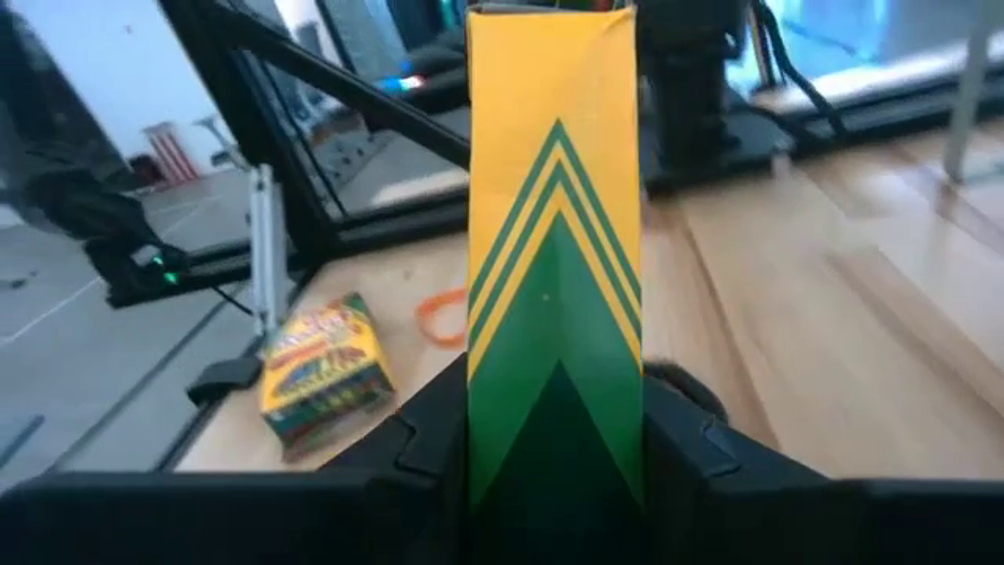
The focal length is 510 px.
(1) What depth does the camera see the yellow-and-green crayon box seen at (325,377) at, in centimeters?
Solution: Its depth is about 29.9 cm.
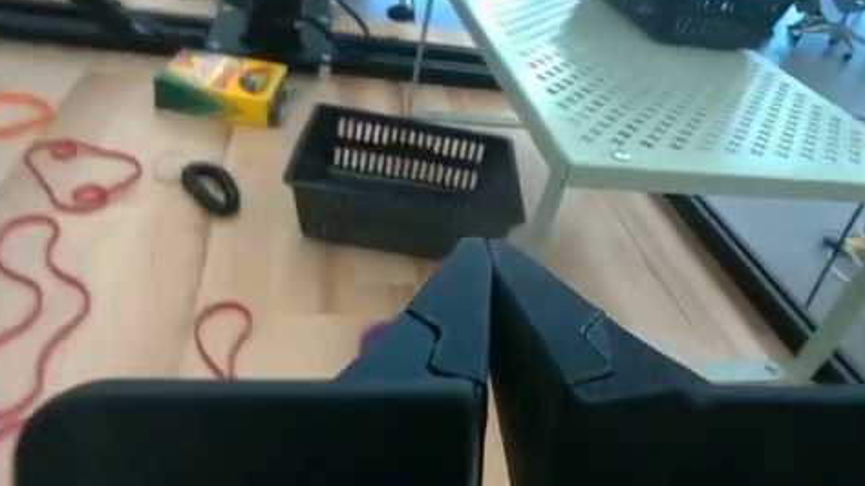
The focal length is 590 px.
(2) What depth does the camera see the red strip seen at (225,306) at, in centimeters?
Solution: Its depth is about 34.1 cm.
